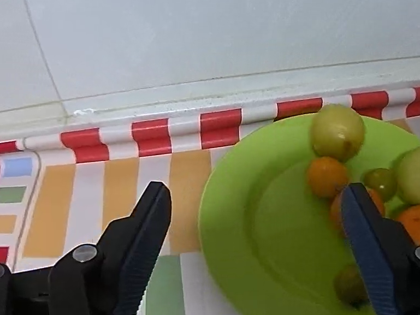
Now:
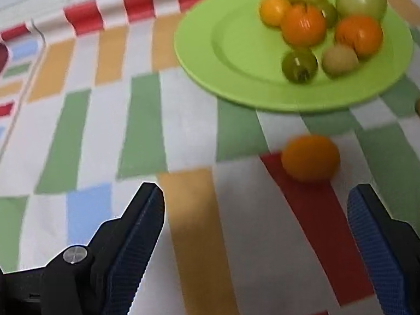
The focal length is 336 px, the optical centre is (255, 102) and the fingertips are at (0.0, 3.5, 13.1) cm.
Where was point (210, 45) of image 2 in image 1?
[242, 214]
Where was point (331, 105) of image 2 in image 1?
out of view
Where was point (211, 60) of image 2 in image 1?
[245, 261]
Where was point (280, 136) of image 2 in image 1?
out of view
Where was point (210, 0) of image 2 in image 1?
[241, 142]
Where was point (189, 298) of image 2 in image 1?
out of view
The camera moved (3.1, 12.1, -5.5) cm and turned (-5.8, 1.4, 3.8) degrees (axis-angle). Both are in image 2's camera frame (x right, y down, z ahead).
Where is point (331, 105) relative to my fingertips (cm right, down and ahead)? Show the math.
Match in image 1: out of view, so can't triangulate
Estimated depth ≈ 22.7 cm
Right of the camera = (x − centre x) × depth ÷ focal length = (331 − 255) × 22.7 ÷ 336 = 5.1 cm
Down from the camera = (y − centre y) × depth ÷ focal length = (105 − 102) × 22.7 ÷ 336 = 0.2 cm
Offset = (right, down, depth) − fingertips = (5.1, 0.2, 22.7) − (0.0, 3.5, 13.1) = (5.1, -3.3, 9.6) cm
If I closed now, would that point be between the fingertips? no
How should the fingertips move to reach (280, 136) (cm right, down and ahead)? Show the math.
Match in image 1: out of view, so can't triangulate
Estimated depth ≈ 23.2 cm
Right of the camera = (x − centre x) × depth ÷ focal length = (280 − 255) × 23.2 ÷ 336 = 1.7 cm
Down from the camera = (y − centre y) × depth ÷ focal length = (136 − 102) × 23.2 ÷ 336 = 2.3 cm
Offset = (right, down, depth) − fingertips = (1.7, 2.3, 23.2) − (0.0, 3.5, 13.1) = (1.7, -1.2, 10.1) cm
If I closed now, would that point be between the fingertips? no
